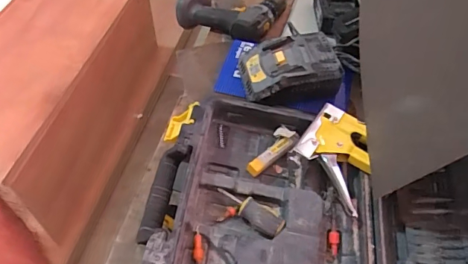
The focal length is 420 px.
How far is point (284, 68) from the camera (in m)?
0.640
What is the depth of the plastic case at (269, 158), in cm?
62.1
